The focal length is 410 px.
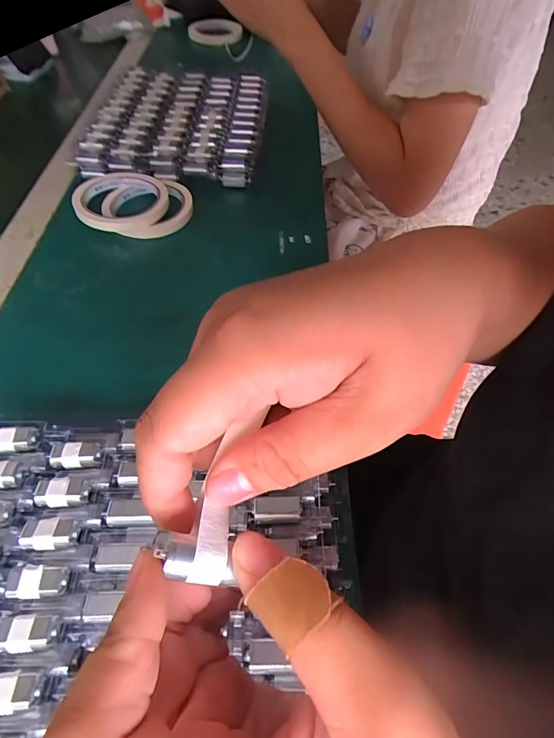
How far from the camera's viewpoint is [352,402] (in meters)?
0.117

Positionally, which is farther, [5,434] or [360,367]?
[5,434]

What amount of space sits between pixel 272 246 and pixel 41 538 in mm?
325

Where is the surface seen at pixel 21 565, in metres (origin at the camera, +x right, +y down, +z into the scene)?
(-0.138, 0.107, 0.222)

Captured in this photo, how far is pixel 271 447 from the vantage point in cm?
12.2

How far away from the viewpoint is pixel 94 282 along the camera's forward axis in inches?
15.59

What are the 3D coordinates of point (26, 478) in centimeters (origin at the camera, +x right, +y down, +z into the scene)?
(-15.4, 6.7, 25.1)

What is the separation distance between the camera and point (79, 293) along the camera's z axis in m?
0.388

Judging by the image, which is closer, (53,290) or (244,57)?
(53,290)

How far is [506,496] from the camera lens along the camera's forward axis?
16.0 centimetres

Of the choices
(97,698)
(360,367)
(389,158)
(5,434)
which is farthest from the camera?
(389,158)

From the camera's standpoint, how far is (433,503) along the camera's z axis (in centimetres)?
17.0

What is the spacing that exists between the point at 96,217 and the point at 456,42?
37.6 cm

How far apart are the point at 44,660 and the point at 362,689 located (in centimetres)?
18.9

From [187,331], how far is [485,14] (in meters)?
0.380

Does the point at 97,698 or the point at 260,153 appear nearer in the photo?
the point at 97,698

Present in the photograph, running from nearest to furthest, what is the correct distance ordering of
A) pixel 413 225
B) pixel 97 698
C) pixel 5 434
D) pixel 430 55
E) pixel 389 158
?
1. pixel 97 698
2. pixel 5 434
3. pixel 430 55
4. pixel 389 158
5. pixel 413 225

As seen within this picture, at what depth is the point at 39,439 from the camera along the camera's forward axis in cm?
26.5

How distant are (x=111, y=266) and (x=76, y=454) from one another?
222mm

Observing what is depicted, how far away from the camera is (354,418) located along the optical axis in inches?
4.63

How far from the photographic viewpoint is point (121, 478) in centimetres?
24.7

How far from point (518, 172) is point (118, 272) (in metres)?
2.085

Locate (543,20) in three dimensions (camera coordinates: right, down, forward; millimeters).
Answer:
(282, -369, 433)
